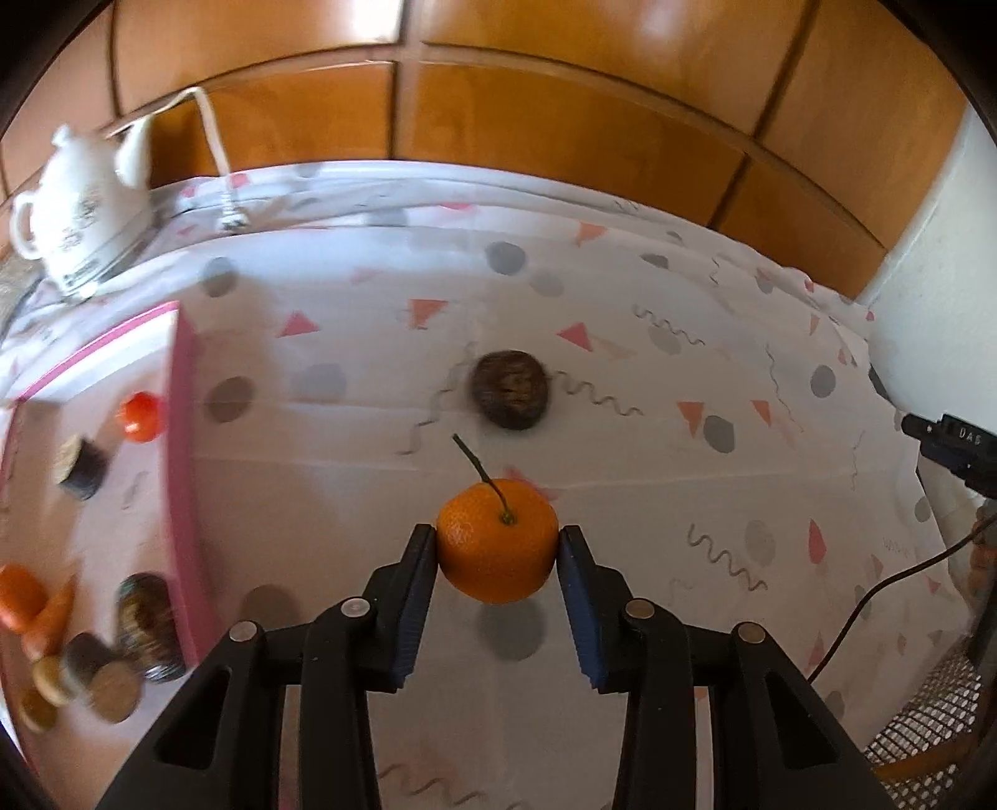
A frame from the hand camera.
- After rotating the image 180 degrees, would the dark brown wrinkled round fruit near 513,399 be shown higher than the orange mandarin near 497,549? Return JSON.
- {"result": "no"}
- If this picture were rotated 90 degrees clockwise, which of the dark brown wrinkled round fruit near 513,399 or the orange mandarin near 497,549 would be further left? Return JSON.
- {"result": "the orange mandarin"}
